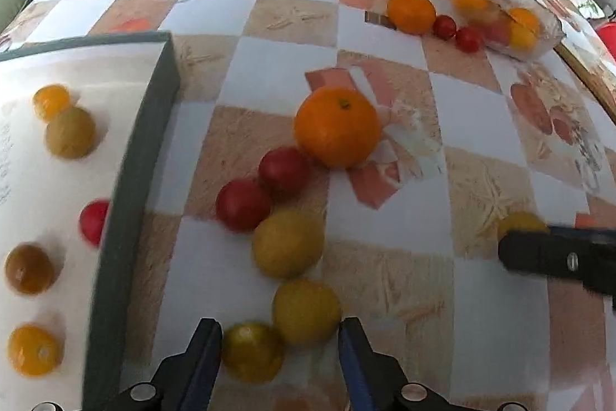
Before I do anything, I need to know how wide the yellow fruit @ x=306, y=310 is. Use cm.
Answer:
2.5 cm
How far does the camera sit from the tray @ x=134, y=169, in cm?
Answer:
12.5 cm
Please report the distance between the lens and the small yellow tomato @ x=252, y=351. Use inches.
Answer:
4.5 in
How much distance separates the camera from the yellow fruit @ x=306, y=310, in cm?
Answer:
11.6 cm
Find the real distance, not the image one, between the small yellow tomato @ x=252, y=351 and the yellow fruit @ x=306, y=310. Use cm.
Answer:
2.4 cm
